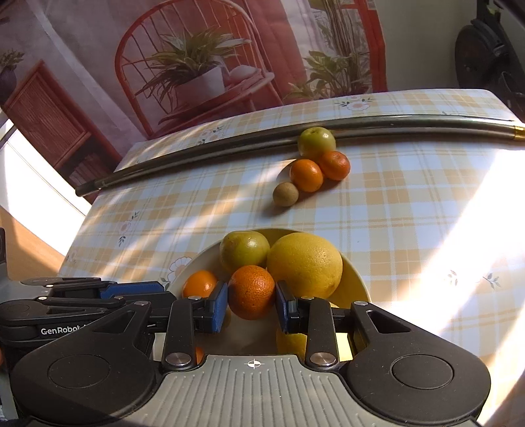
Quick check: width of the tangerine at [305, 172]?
0.036 meters
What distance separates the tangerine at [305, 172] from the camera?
0.256 meters
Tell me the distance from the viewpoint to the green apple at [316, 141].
0.269 meters
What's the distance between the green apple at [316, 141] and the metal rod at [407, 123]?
0.132 meters
